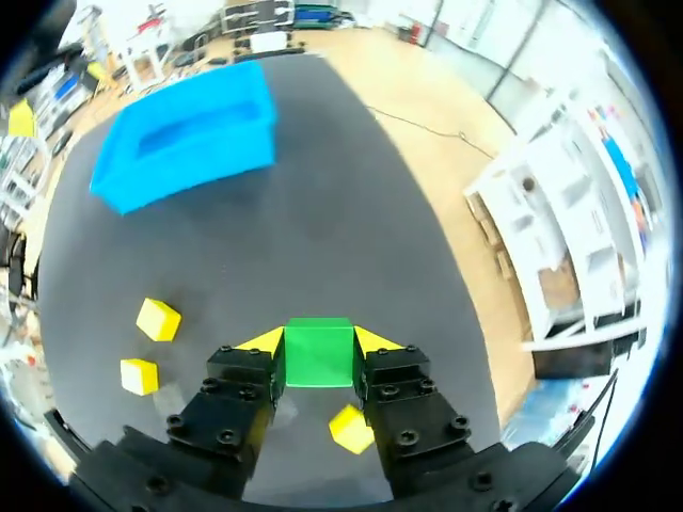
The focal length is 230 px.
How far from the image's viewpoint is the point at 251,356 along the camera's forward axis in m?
0.083

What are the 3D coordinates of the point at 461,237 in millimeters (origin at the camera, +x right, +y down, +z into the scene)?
(756, -63, 1110)

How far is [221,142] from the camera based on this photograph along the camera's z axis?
7.31 inches

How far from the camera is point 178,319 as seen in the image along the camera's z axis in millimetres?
177

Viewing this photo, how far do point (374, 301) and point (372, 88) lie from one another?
194.6cm

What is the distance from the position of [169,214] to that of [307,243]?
0.170m

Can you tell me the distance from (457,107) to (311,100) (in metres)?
2.170

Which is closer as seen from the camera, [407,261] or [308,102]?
[407,261]

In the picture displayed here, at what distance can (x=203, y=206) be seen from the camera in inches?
8.80

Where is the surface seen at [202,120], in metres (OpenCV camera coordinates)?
(-0.193, -0.199, 0.268)

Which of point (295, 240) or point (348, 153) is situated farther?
point (348, 153)

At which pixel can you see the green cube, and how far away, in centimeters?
(318, 355), 10.6 centimeters

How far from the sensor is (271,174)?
9.66 inches

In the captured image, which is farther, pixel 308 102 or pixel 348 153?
pixel 308 102

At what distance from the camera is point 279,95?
30.3 cm

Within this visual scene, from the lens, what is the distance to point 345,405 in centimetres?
17.2

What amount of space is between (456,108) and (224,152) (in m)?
2.308

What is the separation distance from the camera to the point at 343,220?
233 mm
